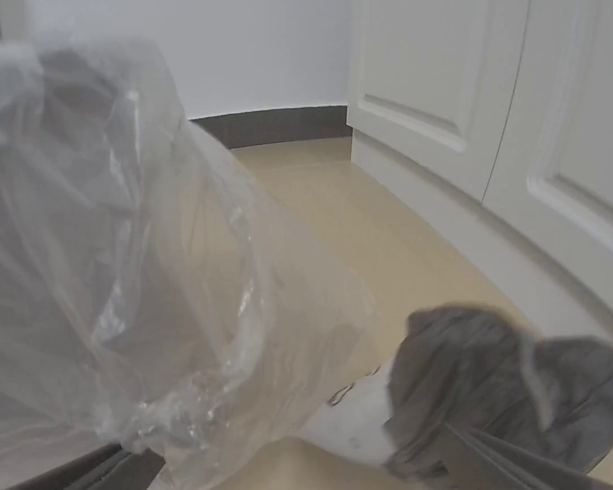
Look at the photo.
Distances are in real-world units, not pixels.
[INFO] the spot at 524,360 to the spot at 481,127 straight line: 12.1in
[INFO] the spot at 234,17 depth: 23.6in
[INFO] nearest to cam (the spot at 519,300|the spot at 286,74): the spot at 519,300
[INFO] camera-to-spot at 481,127 distance: 11.9in
[INFO] distance from camera to the spot at 524,360: 3.2in
[INFO] the spot at 277,153 z distance from camera: 29.2in
